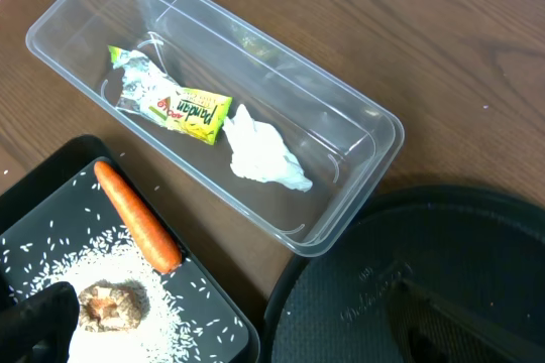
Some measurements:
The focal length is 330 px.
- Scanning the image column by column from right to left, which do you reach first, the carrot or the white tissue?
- the white tissue
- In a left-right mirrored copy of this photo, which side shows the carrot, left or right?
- right
